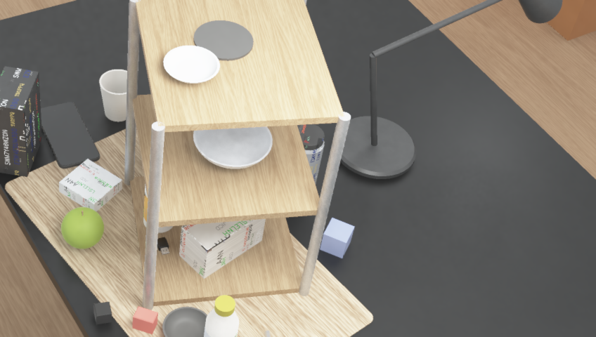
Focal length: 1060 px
Q1. 3 cm: is the phone at column 67, row 135 wider than that? Answer yes or no.
A1. Yes.

